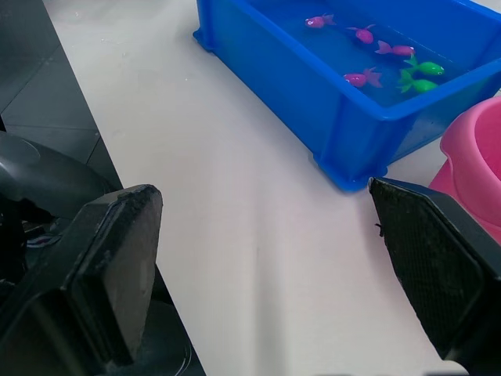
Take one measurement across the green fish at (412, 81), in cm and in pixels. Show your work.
Actual span: about 2.9 cm
Endpoints: (399, 81), (430, 81)
Span in the image = 430 - 399 = 31 px
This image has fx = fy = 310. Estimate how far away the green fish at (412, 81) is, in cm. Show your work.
Distance = focal length * actual span / span in the image = 310 * 2.9 / 31 = 29.0 cm
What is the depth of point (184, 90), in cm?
32.3
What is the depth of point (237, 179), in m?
0.248
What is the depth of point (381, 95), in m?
0.289
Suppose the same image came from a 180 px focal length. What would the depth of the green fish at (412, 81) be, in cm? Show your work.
Distance = focal length * actual span / span in the image = 180 * 2.9 / 31 = 16.8 cm
